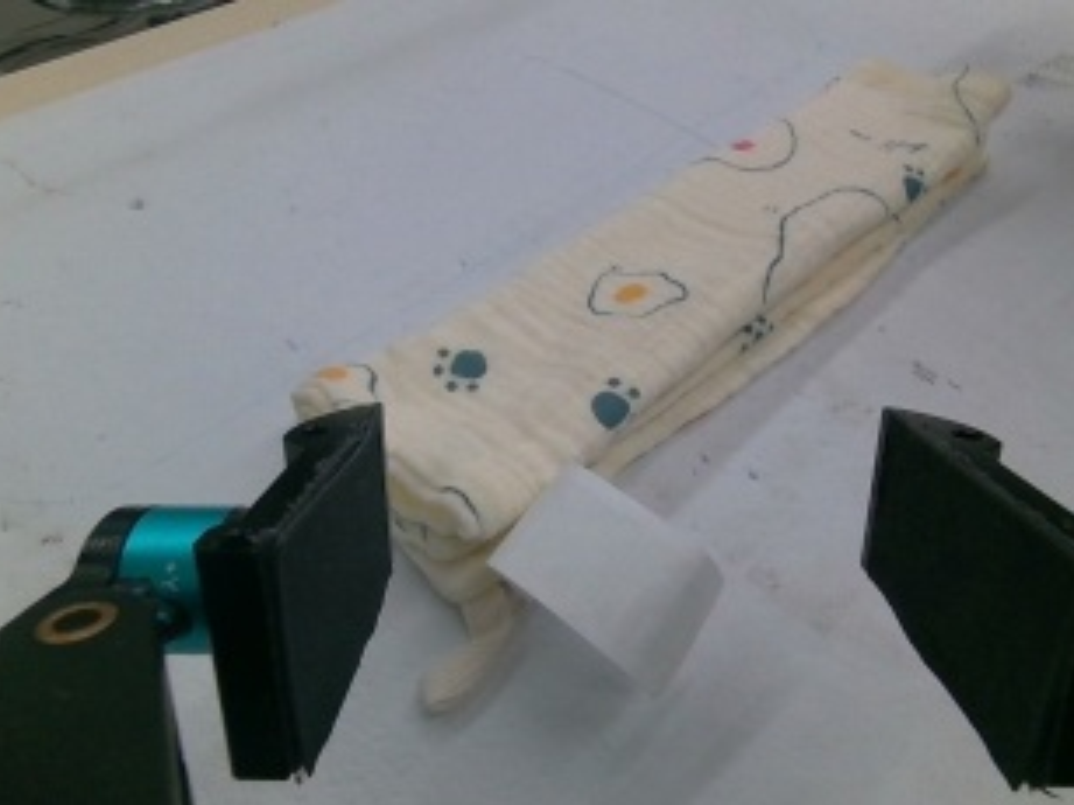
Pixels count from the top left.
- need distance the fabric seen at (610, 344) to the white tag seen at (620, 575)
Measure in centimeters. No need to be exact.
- About 7 centimeters apart.
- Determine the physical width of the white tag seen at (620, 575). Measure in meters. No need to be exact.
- roughly 0.03 meters
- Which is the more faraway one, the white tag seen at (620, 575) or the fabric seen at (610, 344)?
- I'd go with the fabric.
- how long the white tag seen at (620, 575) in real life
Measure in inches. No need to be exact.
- I'd guess 2 inches.
